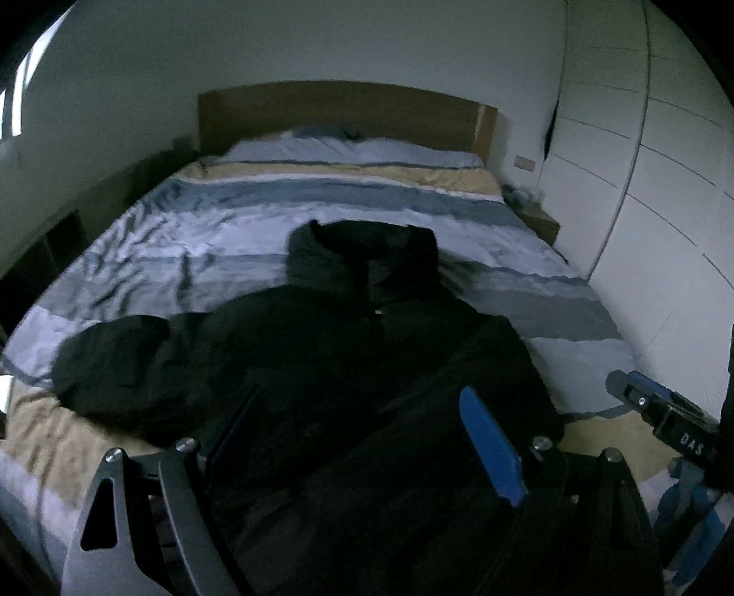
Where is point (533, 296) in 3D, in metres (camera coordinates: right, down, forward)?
(0.408, -0.029, 0.582)

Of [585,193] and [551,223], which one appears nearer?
[585,193]

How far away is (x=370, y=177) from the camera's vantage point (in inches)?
45.80

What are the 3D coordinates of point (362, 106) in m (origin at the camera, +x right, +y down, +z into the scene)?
(0.001, -1.145, 1.296)

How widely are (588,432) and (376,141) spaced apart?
1.482 m

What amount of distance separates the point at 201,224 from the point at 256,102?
3.557 ft

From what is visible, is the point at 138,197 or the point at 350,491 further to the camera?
the point at 138,197

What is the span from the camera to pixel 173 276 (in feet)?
1.743

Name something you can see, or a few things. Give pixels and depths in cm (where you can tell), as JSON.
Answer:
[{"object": "white panelled wardrobe", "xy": [665, 193]}, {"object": "large black padded jacket", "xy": [358, 349], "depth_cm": 39.4}, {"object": "wooden headboard", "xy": [344, 110], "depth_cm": 131.1}]

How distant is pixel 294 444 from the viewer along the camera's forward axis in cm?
25.9

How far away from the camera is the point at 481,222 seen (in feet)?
3.037

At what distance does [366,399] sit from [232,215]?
0.727 meters

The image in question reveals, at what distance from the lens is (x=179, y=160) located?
1.333 m

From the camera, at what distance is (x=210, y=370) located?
1.076 ft

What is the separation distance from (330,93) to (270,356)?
61.02 inches

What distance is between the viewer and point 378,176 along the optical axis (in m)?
1.188

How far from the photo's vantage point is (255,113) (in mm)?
1281

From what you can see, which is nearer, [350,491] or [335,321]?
[350,491]
